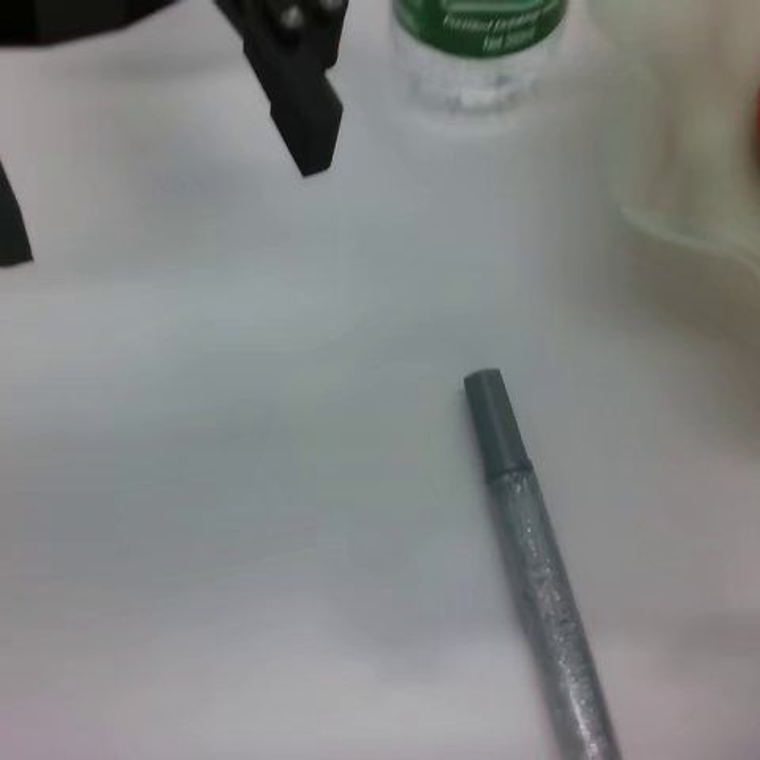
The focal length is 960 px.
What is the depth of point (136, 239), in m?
0.32
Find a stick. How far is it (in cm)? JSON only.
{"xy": [539, 572], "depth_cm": 25.7}
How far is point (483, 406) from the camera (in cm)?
27.8
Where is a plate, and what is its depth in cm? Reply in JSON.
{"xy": [713, 238], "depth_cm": 30.9}
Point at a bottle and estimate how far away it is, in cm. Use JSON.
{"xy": [483, 48], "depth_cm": 30.8}
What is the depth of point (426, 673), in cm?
25.9
